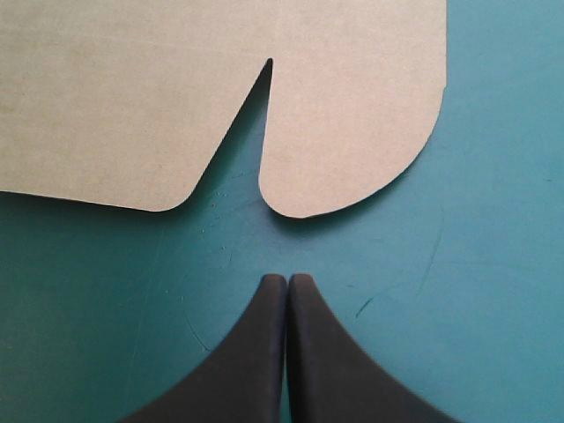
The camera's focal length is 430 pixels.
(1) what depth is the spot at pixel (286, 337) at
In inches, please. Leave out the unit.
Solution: 4
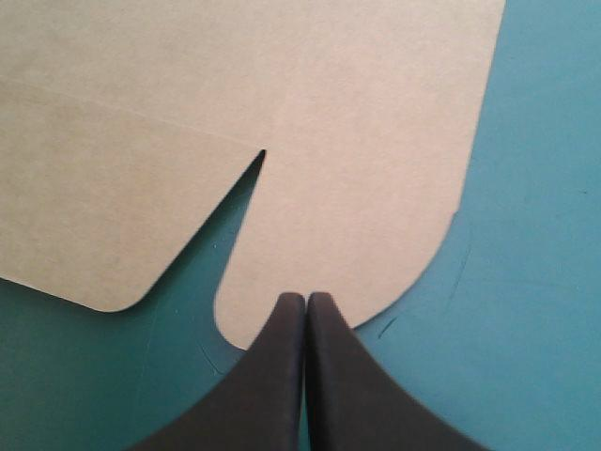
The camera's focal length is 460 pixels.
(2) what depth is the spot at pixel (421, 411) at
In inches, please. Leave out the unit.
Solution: 3
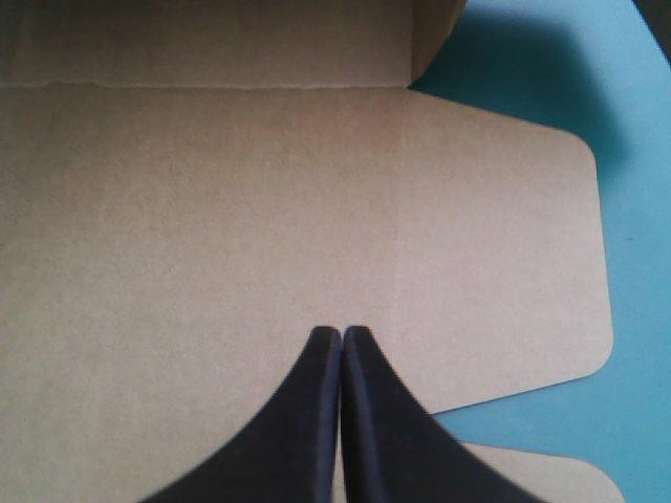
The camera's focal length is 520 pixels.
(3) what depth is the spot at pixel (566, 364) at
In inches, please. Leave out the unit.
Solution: 8
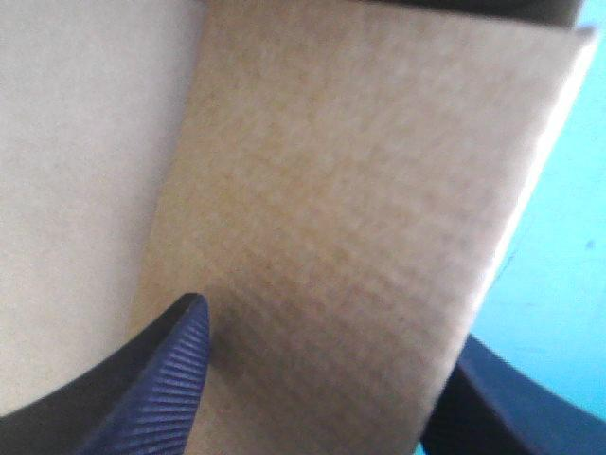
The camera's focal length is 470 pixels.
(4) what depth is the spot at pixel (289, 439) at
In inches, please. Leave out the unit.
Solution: 4
